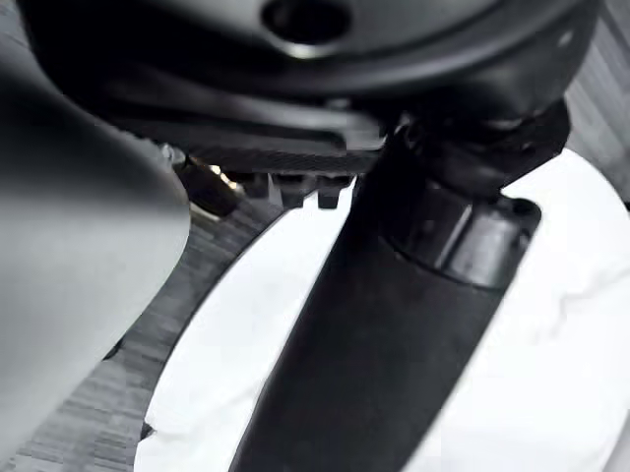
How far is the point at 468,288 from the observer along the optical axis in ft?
0.23

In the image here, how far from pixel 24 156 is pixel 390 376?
0.13 metres

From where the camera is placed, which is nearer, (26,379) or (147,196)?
(26,379)

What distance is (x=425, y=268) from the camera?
0.07 meters

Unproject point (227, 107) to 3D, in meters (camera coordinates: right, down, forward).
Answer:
(-0.017, -0.025, 0.051)

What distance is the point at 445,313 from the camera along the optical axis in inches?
2.83

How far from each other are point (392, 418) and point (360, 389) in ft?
0.04

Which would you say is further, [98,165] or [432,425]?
[98,165]

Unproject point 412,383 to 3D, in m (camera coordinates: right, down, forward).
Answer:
(0.022, 0.034, 0.076)

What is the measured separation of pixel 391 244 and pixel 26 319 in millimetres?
117

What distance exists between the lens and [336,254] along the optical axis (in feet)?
0.25

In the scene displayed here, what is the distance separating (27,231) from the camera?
0.09 metres

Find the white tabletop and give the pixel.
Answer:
(552, 324)

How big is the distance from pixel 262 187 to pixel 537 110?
0.259 feet

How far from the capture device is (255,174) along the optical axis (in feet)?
0.30

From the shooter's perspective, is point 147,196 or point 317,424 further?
point 147,196

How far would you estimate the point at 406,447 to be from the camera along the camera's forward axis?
0.08m

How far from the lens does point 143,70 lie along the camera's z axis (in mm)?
46
